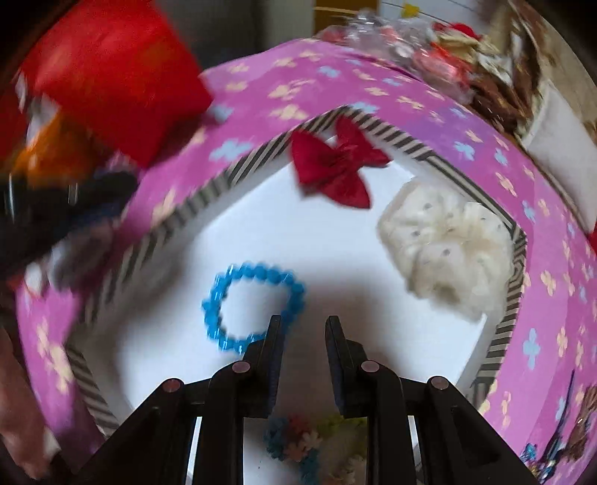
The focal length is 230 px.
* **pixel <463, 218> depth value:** 14 centimetres
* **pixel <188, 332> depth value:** 13 centimetres
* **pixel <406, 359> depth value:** 13 centimetres
